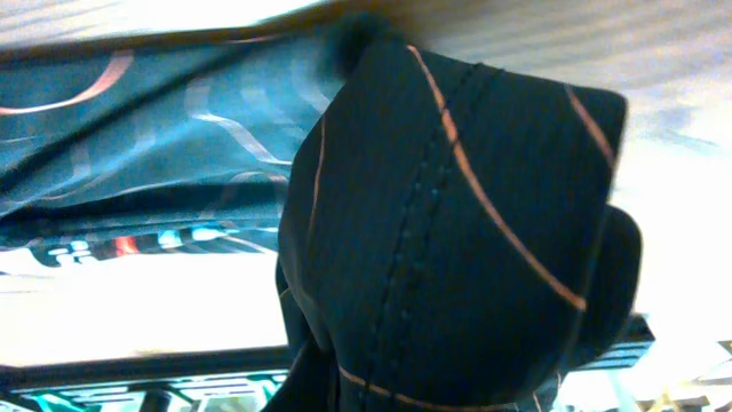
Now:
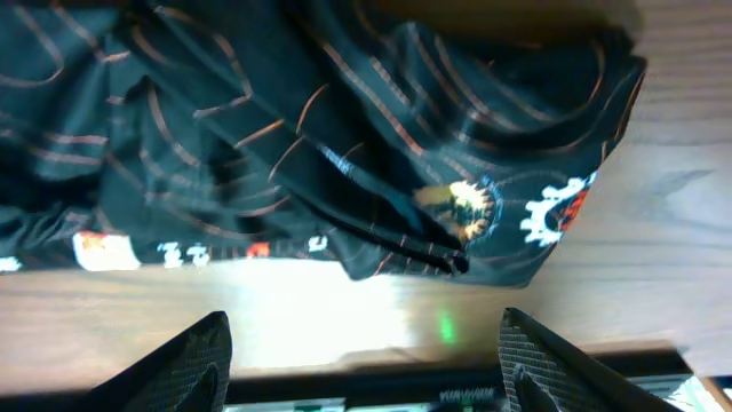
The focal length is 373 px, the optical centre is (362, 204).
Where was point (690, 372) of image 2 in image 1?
[652, 339]
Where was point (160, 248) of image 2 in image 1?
[51, 253]
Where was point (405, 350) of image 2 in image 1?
hidden
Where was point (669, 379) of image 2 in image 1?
[630, 345]
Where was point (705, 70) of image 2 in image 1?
[464, 24]
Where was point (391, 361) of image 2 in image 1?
hidden
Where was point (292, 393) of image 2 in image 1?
[244, 363]
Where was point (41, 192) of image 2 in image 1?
out of view
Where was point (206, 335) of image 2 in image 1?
on the gripper
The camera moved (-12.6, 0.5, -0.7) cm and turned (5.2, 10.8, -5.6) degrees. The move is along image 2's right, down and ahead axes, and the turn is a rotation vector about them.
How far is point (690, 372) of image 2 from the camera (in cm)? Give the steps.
In image 1: (652, 339)
Lens distortion: small
Without the rotation = (652, 339) rotated by (-5.2, -10.8, 5.6) degrees = (547, 383)
Disparity in x = 547 − 690 = -143 px
Pixels from centre = 547 − 362 = 185 px
Depth = (focal length × move right − pixels from centre × move ahead) / disparity = (373 × (-12.6) − 185 × (-0.7)) / (-143) = (-4699.8 − (-129.5)) / (-143) = -4570.3 / (-143) = 32.0 cm
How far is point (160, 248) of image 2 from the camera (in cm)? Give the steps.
In image 1: (51, 253)
Lens distortion: small
Without the rotation = (51, 253) rotated by (-5.2, -10.8, 5.6) degrees = (-105, 260)
Disparity in x = -105 − 160 = -265 px
Pixels from centre = -105 − 362 = -467 px
Depth = (focal length × move right − pixels from centre × move ahead) / disparity = (373 × (-12.6) − (-467) × (-0.7)) / (-265) = (-4699.8 − 326.9) / (-265) = -5026.7 / (-265) = 19.0 cm
